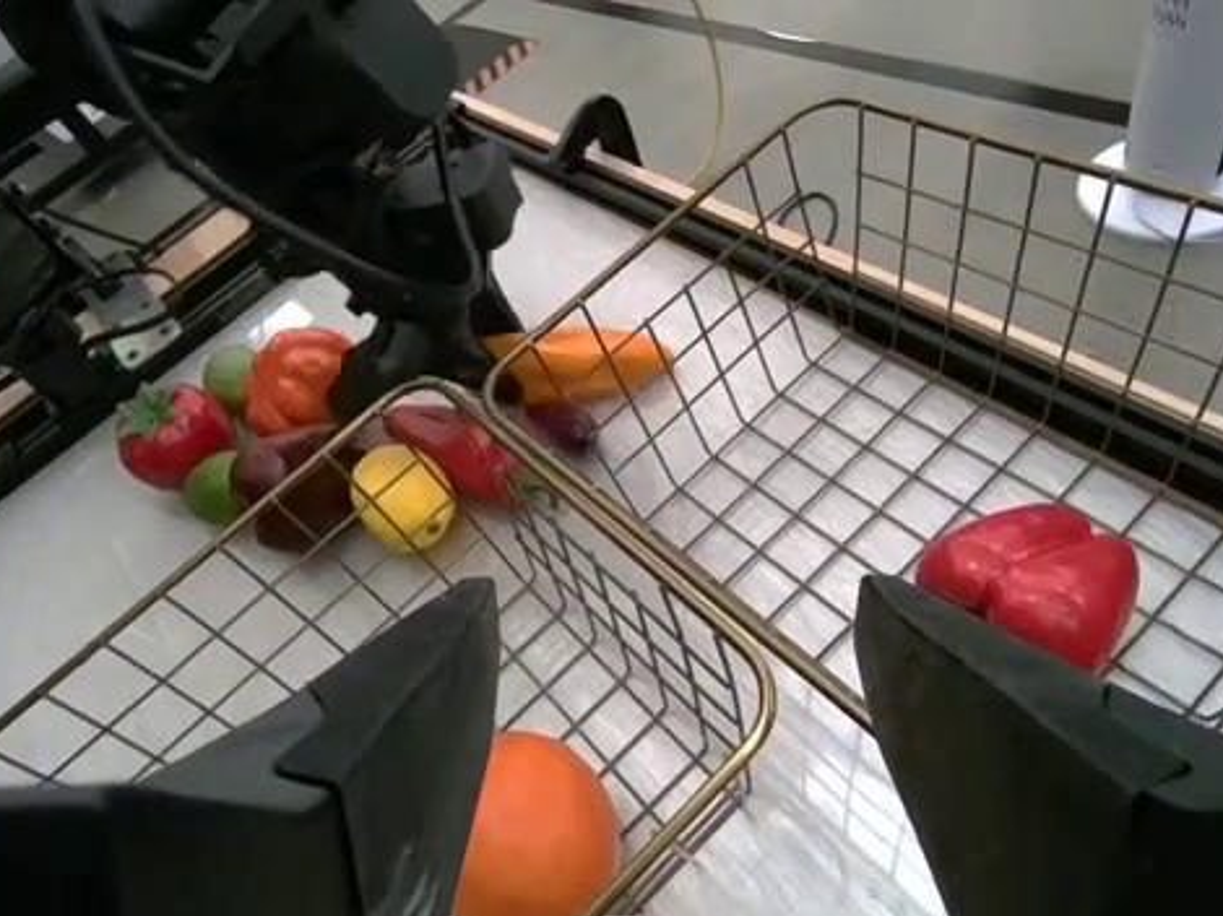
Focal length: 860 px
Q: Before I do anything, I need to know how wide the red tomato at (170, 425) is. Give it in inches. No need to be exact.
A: Roughly 3 in.
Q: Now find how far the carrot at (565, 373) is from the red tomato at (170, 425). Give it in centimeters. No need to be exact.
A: roughly 26 cm
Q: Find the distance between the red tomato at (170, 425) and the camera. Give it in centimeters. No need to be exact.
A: That's 53 cm.
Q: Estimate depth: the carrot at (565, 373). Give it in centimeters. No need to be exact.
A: Around 48 cm.
